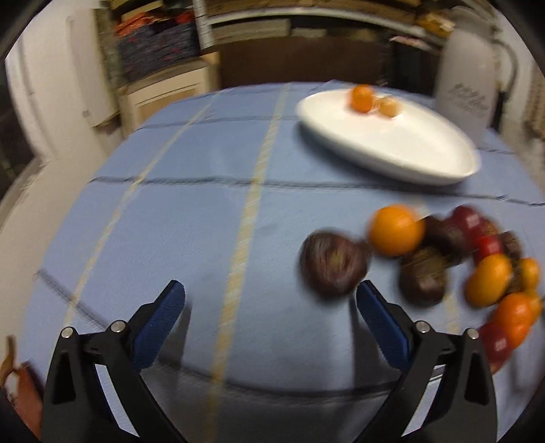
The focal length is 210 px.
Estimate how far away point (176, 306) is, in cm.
10.0
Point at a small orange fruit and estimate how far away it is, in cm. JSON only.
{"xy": [396, 229], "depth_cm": 11.4}
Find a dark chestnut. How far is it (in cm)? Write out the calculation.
Position in the image: (333, 262)
Endpoints: (322, 296), (342, 234)
Apparent size = √((342 - 322)² + (296 - 234)²) = 65 px
Real size ≈ 3.9 cm
Distance = focal length · real size / apparent size = 210 · 3.9 / 65 = 12.6 cm
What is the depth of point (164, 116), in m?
0.381
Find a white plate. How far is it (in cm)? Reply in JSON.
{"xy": [417, 147], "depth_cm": 22.3}
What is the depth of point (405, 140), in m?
0.233
